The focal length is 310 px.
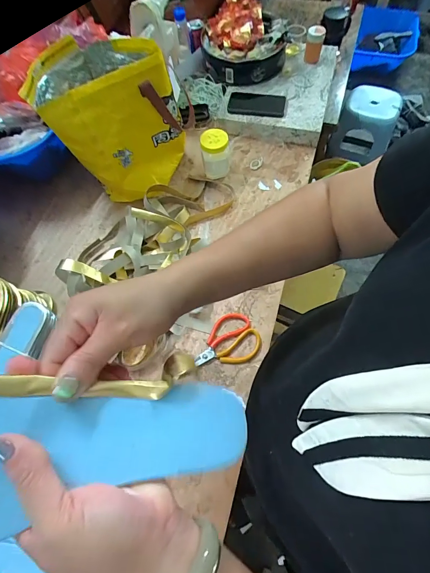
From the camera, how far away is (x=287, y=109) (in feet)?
2.98

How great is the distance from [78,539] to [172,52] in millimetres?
1303

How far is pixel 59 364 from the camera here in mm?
220

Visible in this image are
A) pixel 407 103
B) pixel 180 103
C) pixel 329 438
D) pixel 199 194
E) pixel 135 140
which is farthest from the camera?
pixel 407 103

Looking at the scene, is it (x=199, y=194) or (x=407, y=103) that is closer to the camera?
(x=199, y=194)

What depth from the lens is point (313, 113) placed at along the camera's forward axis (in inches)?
35.11

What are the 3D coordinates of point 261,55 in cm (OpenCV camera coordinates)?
(13.5, -67.6, 92.1)

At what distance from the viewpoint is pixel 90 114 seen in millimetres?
679

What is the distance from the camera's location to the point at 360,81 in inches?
66.64

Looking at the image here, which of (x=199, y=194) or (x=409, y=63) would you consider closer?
(x=199, y=194)

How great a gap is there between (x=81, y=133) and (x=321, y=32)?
2.552 ft

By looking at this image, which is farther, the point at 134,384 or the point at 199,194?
the point at 199,194

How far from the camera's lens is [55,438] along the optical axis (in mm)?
201

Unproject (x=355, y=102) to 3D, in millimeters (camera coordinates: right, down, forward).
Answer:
(693, -903, 1547)

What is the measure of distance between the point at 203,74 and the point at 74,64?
17.39 inches

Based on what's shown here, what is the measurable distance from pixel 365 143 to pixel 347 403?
1.89 metres

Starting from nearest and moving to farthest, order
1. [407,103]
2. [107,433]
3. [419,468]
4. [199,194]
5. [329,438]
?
1. [419,468]
2. [329,438]
3. [107,433]
4. [199,194]
5. [407,103]

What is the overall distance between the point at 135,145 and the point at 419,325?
749 millimetres

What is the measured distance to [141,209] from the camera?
78.1cm

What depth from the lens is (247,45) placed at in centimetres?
94.3

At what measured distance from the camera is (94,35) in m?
0.79

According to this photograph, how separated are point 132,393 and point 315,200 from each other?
26.0 cm

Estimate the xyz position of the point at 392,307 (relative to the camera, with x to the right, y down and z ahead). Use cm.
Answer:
(10.6, 1.3, 18.8)
